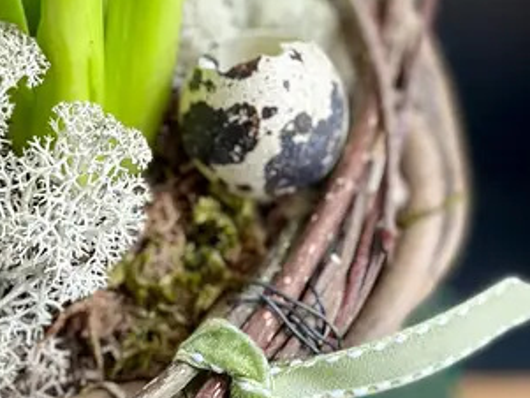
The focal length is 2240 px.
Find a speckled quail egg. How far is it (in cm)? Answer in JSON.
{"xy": [265, 115], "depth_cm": 42.4}
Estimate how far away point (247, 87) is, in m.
0.426
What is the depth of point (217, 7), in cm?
46.0
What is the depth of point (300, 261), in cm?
41.9
